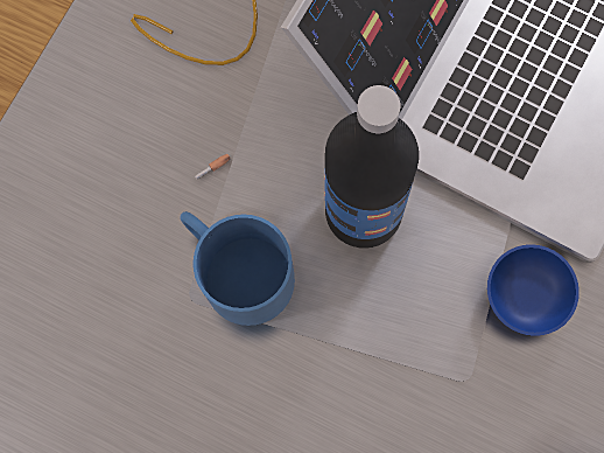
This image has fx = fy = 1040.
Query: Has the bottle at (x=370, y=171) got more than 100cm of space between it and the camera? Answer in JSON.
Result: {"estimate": false}
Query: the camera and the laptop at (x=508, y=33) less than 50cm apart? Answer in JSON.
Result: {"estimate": false}
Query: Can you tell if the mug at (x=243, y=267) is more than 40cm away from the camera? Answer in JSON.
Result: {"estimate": true}
